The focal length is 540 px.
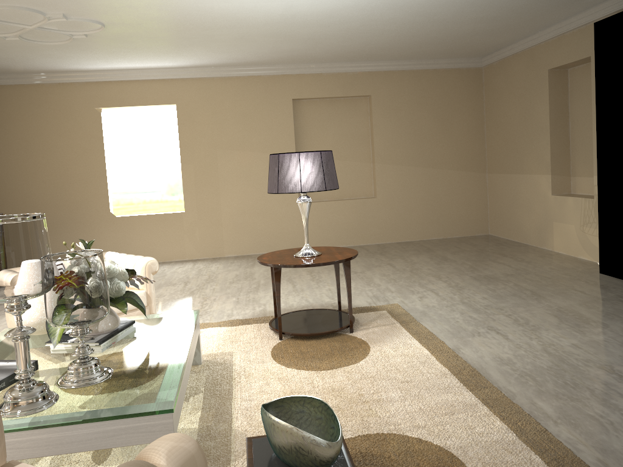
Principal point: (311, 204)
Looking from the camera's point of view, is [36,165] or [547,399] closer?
[547,399]

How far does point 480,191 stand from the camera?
7.26 m

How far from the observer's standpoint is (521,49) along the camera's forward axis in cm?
612

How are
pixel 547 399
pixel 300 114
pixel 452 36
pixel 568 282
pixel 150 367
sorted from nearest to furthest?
pixel 547 399 → pixel 568 282 → pixel 452 36 → pixel 150 367 → pixel 300 114

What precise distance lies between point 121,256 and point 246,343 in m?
1.16

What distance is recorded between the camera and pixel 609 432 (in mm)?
2091

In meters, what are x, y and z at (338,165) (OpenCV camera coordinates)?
(0.36, -0.52, 7.12)

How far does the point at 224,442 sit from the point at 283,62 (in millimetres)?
5239

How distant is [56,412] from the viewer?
254 inches

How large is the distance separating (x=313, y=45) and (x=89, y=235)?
3535mm

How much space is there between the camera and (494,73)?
6.86 metres

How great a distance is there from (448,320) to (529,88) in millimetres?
3568

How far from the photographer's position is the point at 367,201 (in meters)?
7.06

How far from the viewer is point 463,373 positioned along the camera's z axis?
2.71 m

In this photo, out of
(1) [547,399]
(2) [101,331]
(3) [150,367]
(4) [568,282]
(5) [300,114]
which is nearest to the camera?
(1) [547,399]

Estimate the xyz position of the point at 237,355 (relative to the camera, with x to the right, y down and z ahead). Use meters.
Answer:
(-0.44, 0.89, 3.17)

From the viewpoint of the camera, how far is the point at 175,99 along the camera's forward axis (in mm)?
6635

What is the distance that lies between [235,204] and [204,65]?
68.5 inches

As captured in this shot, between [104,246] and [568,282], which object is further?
[104,246]

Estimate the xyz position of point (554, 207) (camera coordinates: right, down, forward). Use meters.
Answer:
(2.60, 0.03, 5.76)

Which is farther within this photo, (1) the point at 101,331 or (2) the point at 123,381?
(2) the point at 123,381

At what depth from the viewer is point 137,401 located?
6.28m

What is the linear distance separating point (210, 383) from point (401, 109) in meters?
5.08
